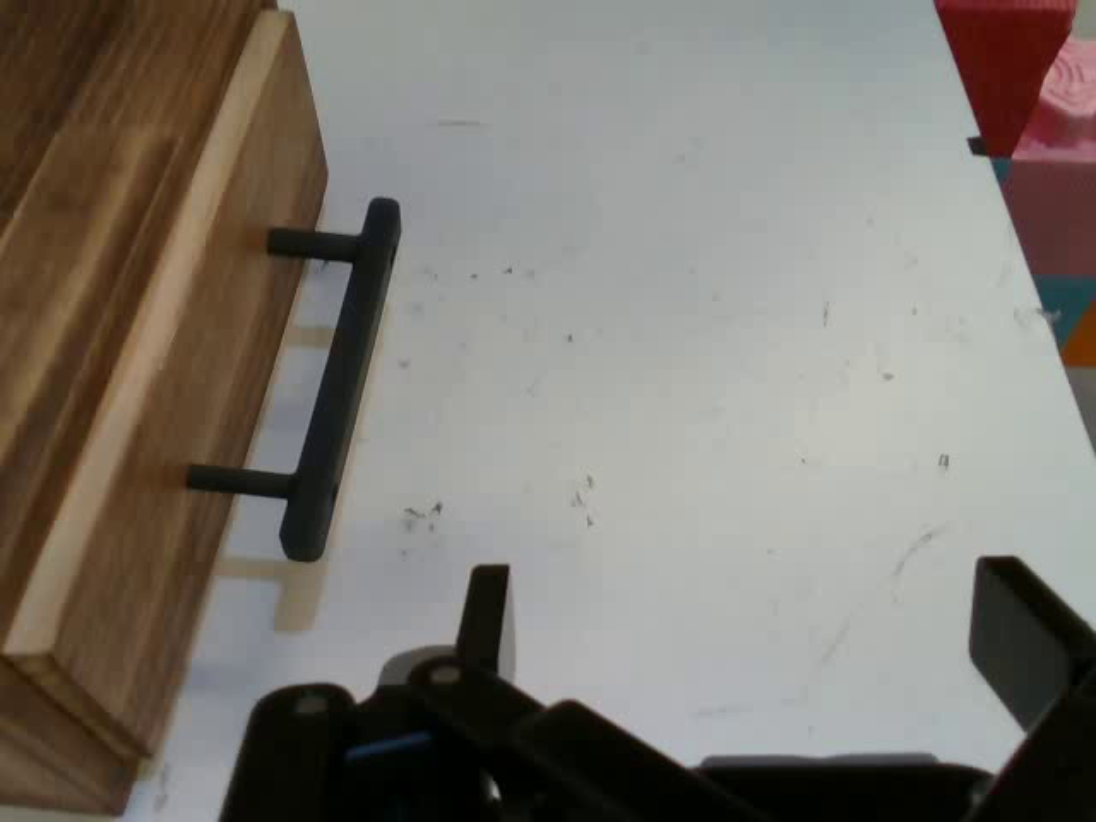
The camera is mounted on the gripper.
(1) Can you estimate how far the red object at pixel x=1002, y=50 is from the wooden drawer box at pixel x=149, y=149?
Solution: 740 mm
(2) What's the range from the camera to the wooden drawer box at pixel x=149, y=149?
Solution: 398 mm
